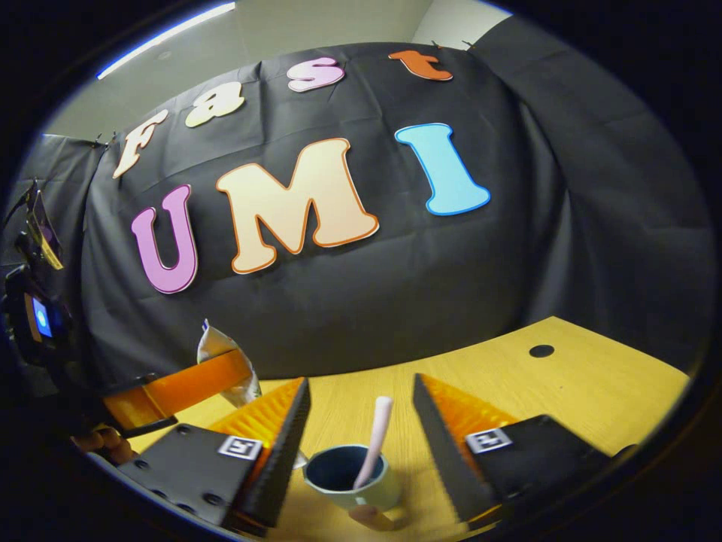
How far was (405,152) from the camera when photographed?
0.494m

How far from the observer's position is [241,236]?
1.597 ft

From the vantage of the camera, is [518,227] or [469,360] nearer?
[469,360]

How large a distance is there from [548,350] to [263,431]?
0.490m

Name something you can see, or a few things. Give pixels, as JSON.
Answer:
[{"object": "toothpaste tube", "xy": [212, 340]}, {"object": "teal cup", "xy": [350, 477]}, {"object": "pink toothbrush", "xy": [375, 437]}]

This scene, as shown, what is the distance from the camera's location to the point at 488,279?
1.654 ft

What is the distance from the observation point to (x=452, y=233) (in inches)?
19.58

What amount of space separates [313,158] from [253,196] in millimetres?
168

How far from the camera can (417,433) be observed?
261 mm

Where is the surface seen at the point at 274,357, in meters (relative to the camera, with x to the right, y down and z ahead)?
(-0.210, 0.235, 0.521)

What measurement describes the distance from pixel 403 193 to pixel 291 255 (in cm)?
28.6

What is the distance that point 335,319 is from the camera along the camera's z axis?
0.509m

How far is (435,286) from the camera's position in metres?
0.502

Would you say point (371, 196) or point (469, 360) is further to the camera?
point (371, 196)

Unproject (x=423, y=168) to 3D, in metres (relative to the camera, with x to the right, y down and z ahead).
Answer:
(0.144, -0.268, 0.495)

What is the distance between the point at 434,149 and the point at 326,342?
0.570m

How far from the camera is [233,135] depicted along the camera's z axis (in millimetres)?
473
